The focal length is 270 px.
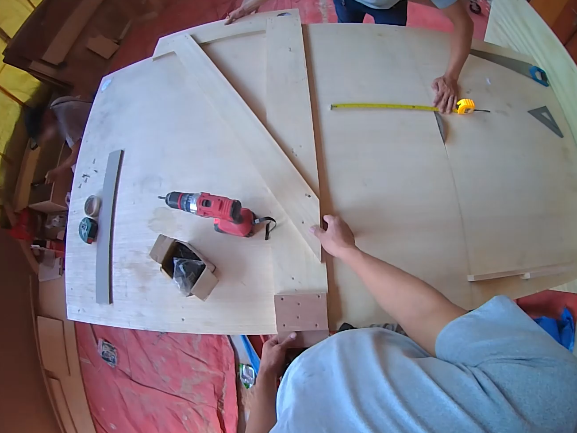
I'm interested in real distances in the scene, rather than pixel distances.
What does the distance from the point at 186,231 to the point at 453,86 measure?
1111mm

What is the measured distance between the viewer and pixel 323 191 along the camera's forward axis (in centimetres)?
80.5

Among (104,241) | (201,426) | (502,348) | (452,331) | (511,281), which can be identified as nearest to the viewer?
(502,348)

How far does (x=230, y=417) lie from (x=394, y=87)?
192.2 centimetres

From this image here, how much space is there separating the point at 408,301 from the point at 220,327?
56.1 cm

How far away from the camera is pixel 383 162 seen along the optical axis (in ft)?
2.676

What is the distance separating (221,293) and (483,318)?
69.0 cm

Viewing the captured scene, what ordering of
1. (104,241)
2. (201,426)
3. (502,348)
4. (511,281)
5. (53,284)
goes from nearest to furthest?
(502,348) → (511,281) → (104,241) → (201,426) → (53,284)

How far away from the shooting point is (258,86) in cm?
91.7

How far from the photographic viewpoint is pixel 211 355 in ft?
4.784

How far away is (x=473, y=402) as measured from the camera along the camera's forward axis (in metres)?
0.157

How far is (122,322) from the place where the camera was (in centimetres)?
78.4

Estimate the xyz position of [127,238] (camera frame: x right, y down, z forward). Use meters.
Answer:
(-0.588, 0.071, 0.868)

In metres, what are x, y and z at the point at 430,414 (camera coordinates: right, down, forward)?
(0.130, 0.182, 0.177)

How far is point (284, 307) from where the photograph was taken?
716 millimetres

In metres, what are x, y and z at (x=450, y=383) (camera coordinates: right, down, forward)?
(0.158, 0.162, 0.195)

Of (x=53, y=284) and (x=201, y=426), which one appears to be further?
(x=53, y=284)

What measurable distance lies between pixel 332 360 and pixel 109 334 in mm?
1933

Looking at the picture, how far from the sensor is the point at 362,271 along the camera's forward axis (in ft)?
1.782

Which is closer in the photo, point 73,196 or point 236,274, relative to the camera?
point 236,274

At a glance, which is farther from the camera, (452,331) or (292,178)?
(292,178)

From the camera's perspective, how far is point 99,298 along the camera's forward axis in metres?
0.805

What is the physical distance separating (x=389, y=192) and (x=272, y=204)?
0.356m
